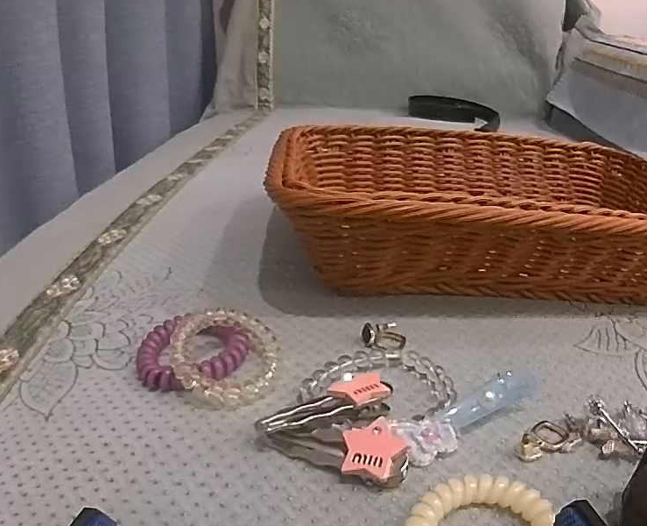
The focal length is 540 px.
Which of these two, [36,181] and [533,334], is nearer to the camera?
[533,334]

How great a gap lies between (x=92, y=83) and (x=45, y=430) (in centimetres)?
64.9

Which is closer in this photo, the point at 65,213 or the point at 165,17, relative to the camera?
the point at 65,213

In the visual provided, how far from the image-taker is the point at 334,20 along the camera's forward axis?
1.121m

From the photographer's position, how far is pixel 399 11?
110.6cm

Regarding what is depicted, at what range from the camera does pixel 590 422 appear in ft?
0.645

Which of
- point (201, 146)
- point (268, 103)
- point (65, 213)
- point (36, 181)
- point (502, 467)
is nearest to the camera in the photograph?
point (502, 467)

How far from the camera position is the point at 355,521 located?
15.9 centimetres

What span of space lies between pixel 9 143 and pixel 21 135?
1.8 cm

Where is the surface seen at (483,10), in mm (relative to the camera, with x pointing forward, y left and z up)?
(1091, -350, 586)

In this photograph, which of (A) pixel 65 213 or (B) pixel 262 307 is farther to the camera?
(A) pixel 65 213

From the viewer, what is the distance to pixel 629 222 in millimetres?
241

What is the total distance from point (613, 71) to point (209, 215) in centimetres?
84.1

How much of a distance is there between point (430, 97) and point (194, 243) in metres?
0.861

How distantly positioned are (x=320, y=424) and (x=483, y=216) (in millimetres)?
120

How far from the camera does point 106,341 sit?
263mm

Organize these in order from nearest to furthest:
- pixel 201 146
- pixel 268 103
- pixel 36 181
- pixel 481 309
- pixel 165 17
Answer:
pixel 481 309 < pixel 36 181 < pixel 201 146 < pixel 165 17 < pixel 268 103

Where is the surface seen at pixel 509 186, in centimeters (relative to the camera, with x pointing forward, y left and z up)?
(40.8, -14.5, 6.4)

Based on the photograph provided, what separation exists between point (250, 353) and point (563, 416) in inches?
5.62

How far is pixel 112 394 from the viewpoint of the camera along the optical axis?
0.727 ft

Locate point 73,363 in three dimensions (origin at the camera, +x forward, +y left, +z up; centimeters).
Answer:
(24.5, 12.5, -4.6)

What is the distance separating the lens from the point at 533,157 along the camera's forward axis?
40.8 centimetres

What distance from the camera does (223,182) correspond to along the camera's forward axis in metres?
0.519
